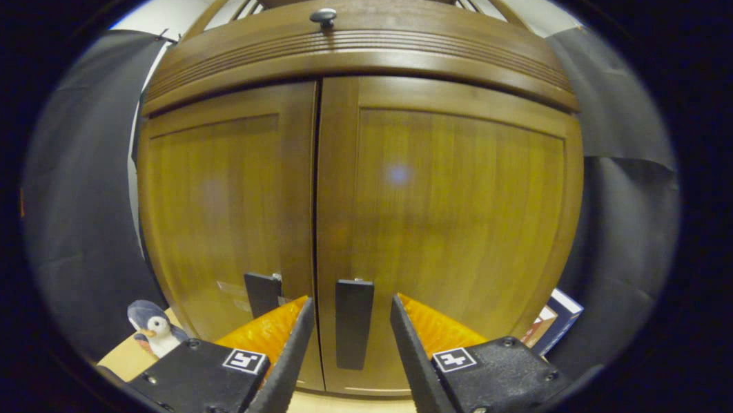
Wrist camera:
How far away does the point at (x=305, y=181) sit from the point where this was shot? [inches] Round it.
7 in.

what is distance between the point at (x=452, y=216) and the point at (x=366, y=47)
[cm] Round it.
17 cm.

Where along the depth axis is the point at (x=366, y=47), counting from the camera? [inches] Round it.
5 in.

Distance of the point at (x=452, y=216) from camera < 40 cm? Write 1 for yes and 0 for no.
1

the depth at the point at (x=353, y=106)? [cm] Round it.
16 cm.

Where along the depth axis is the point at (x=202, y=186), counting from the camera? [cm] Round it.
17 cm.

